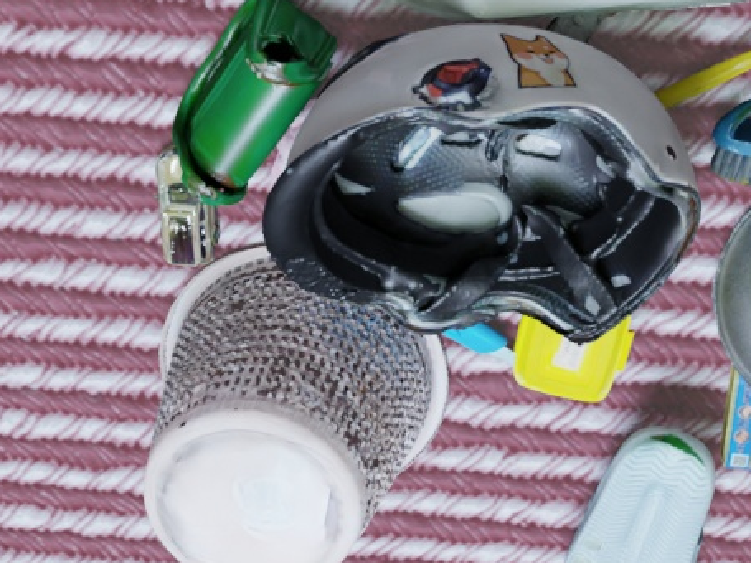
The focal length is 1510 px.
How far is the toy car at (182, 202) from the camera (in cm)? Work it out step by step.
Endpoints: (174, 149), (183, 267)
True size ≈ 8.6 cm
Apparent size = √((183 - 174)² + (267 - 149)²) = 118 px
Depth = focal length × true size / apparent size = 1510 × 8.6 / 118 = 110.1 cm
